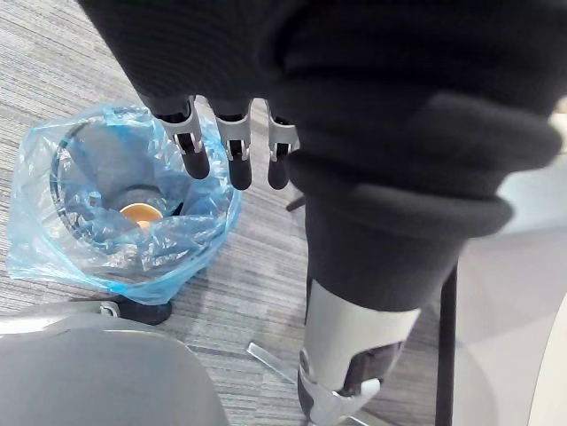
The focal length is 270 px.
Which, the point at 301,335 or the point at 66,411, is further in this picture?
the point at 301,335

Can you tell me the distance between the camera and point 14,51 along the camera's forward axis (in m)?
0.478

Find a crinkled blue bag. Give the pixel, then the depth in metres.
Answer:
(133, 262), 0.286 metres

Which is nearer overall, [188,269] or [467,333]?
[188,269]

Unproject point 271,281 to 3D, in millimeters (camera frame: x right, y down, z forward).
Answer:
(-44, 144, 644)

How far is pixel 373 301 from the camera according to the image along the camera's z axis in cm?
6.7

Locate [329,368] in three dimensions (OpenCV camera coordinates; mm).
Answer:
(13, 48, 88)

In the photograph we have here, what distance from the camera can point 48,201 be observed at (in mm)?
285

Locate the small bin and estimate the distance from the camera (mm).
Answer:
(55, 186), 298 mm

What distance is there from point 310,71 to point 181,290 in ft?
1.875

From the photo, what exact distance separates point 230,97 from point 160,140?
1.096 feet

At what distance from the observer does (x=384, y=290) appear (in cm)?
6.4

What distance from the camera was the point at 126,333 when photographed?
0.183 metres

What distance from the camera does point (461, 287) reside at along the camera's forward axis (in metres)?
0.917

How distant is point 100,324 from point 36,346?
47 mm

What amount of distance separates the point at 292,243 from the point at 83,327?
528mm

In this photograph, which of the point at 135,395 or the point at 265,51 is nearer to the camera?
the point at 265,51

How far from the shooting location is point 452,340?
33.76 inches

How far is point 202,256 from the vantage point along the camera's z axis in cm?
31.5
